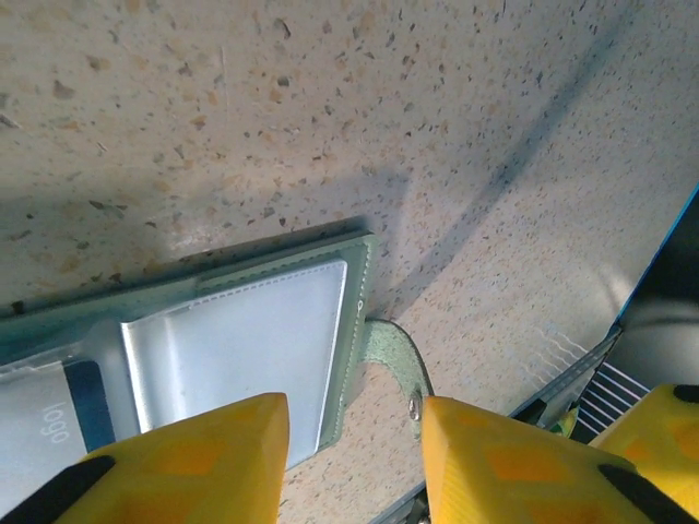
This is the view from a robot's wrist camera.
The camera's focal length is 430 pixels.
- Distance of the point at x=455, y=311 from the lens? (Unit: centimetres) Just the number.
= 21.2
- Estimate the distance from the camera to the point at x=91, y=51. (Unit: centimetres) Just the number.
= 7.0
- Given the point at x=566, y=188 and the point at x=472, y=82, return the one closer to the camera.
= point at x=472, y=82
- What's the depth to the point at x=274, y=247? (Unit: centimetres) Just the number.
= 11.7
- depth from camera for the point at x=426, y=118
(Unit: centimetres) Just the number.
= 12.9
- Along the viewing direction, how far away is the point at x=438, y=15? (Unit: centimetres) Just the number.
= 11.2
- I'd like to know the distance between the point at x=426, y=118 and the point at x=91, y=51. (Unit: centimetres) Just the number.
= 8.9
